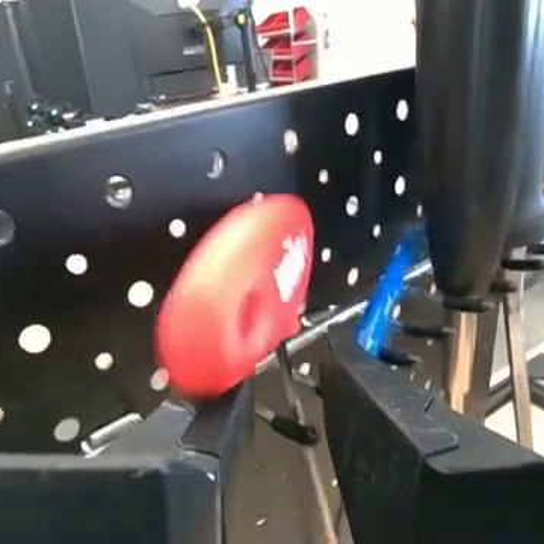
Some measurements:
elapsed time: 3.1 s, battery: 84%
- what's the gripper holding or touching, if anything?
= looks like the red rounded object
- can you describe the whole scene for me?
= a black panel dotted with round holes runs across the view, with a glossy red object with white lettering and a silver rod in front of it. dark gripper jaws come in from the bottom, and something blue and a big black shape are on the right. behind the panel there's a cluttered room with red bins on a rack.
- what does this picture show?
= a black gripper reaches toward a shiny red rounded object in front of a black panel full of holes, with a metal rod and something bright blue nearby.
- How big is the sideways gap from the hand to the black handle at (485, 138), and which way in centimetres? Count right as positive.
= 5.0
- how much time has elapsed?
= 3.1 seconds have elapsed.
